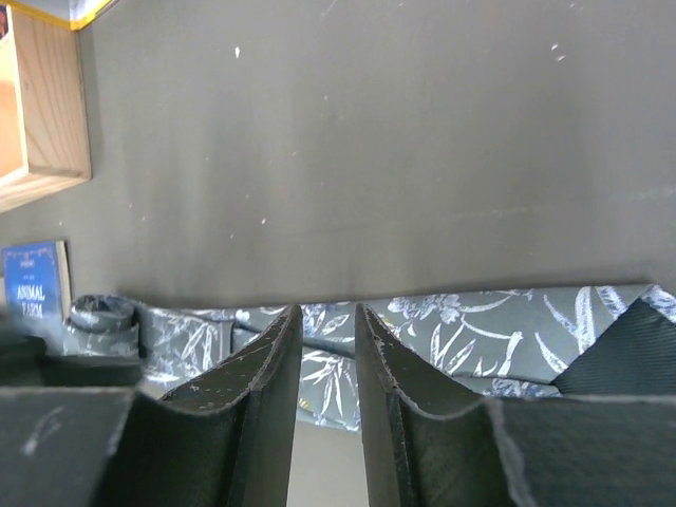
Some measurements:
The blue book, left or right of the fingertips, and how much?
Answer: The side-to-side move that centers the gripper on the blue book is 30.5 cm to the left.
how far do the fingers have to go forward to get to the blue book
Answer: Along the tool axis, the blue book sits beyond the tool tip by 18.1 cm.
